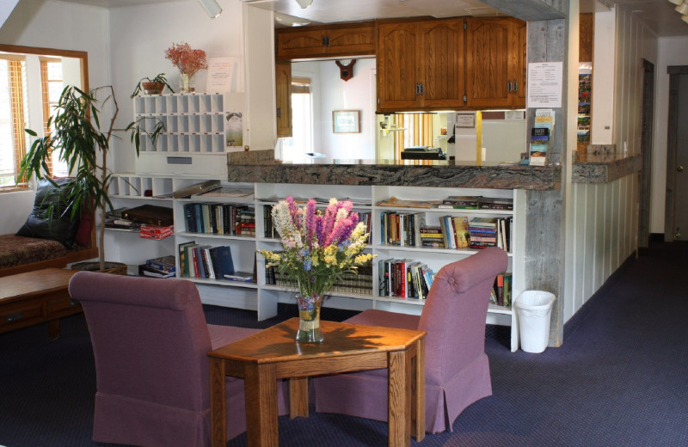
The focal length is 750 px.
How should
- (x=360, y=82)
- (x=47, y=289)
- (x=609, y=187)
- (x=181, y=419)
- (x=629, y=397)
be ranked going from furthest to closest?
(x=360, y=82) > (x=609, y=187) > (x=47, y=289) > (x=629, y=397) > (x=181, y=419)

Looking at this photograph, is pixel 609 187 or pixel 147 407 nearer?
pixel 147 407

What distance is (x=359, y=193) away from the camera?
221 inches

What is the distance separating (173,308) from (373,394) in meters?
1.17

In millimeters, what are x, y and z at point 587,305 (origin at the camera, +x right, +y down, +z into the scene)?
(1891, 637, 5816)

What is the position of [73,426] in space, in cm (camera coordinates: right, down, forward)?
(-137, 103, 379)

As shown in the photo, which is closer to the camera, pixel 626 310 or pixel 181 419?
pixel 181 419

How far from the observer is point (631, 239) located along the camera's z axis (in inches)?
314

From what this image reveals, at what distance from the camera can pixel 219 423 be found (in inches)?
126

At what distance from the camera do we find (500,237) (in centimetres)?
500

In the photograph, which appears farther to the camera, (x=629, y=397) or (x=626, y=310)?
(x=626, y=310)

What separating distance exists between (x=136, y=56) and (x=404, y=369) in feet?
15.1

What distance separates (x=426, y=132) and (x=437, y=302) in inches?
294

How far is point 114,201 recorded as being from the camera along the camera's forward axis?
677 cm

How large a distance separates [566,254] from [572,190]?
448mm

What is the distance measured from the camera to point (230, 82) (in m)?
6.00

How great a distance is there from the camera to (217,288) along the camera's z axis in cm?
621

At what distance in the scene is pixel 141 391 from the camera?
11.1ft

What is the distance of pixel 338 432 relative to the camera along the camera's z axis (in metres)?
3.68

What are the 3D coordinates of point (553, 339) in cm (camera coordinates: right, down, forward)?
(140, 78, 503)

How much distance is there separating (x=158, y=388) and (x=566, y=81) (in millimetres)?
3157

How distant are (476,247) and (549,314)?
2.11 feet

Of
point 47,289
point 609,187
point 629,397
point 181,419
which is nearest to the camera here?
point 181,419
